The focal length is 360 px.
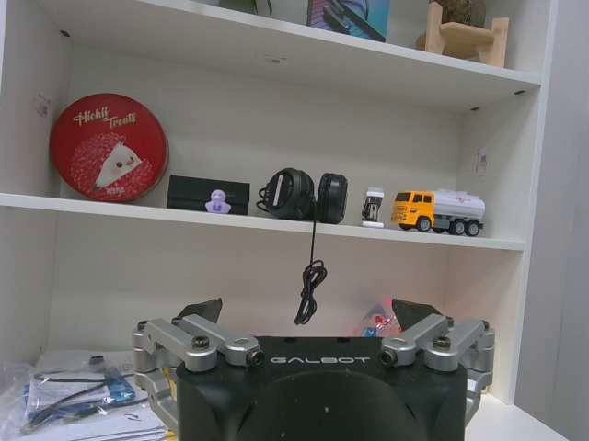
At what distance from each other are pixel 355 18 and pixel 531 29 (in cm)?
38.9

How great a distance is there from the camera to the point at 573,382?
1.026 meters

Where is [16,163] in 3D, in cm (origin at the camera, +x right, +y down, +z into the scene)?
(-45.1, -10.0, 58.7)

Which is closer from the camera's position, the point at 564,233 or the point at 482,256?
the point at 482,256

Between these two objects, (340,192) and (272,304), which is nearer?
(340,192)

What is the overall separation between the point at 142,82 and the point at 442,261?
2.797 feet

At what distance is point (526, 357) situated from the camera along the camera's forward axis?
3.445 feet

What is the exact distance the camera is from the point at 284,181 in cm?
66.9

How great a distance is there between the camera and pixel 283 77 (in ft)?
2.683

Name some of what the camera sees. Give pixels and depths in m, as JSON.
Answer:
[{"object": "round red tin", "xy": [109, 147], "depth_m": 0.710}, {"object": "yellow toy truck", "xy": [436, 211], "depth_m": 0.769}]

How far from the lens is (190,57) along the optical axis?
75.5cm

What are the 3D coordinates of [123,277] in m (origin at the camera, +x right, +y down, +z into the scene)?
(-0.370, 0.120, 0.797)

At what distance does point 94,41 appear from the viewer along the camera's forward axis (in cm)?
72.6

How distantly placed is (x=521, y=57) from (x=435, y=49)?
0.197m

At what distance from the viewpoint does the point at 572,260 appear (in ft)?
3.429

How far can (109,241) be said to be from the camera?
0.787 meters

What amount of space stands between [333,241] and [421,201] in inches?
9.16
